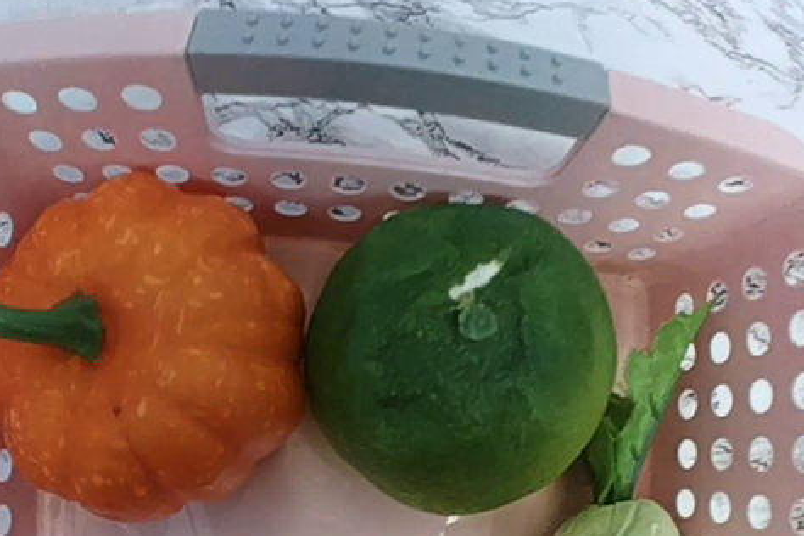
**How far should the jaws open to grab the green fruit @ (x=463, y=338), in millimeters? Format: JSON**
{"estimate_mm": 68}

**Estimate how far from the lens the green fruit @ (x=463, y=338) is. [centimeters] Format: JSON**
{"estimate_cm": 11.5}

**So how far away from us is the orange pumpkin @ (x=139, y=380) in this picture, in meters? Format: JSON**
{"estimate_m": 0.100}

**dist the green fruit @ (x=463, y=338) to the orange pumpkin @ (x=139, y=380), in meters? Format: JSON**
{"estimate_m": 0.065}

